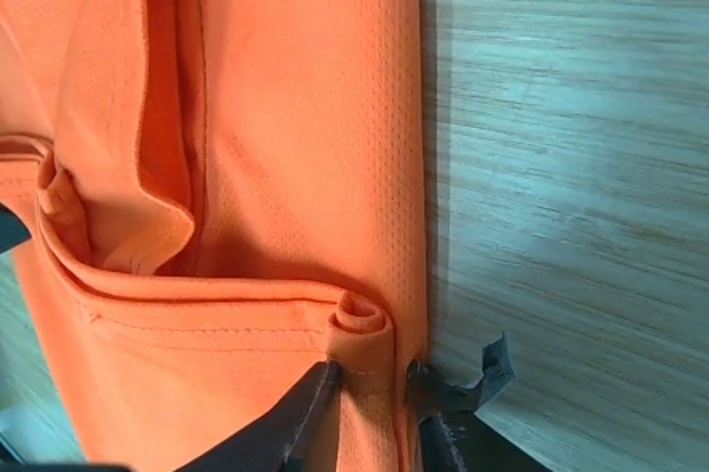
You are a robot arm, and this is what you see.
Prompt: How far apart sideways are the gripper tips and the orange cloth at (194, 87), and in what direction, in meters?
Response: 0.046 meters left

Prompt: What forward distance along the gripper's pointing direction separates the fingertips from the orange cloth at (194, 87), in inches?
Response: 2.4 inches

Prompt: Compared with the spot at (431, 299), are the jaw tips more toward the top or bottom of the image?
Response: bottom

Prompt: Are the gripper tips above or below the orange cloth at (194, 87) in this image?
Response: below

